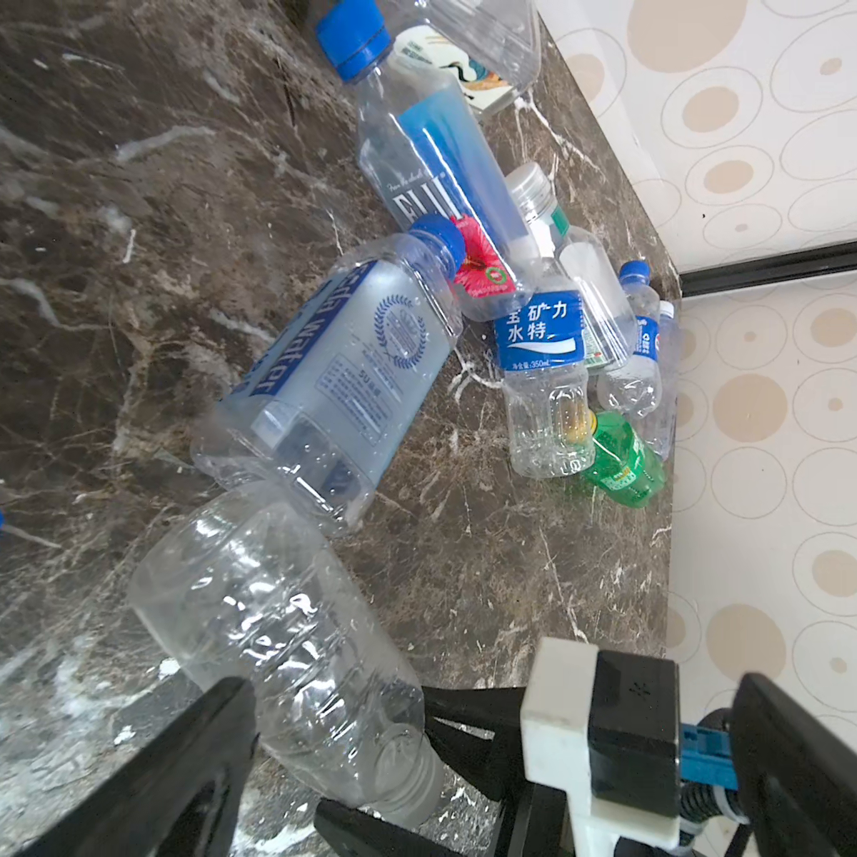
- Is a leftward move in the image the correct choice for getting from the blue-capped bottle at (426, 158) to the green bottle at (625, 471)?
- no
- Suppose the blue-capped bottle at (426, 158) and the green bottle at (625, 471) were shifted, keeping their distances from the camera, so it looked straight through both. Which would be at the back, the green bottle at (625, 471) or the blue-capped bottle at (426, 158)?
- the green bottle
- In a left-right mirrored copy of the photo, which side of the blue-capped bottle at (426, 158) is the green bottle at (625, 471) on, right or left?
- left
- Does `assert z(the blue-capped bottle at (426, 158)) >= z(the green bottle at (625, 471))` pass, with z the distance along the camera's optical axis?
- no
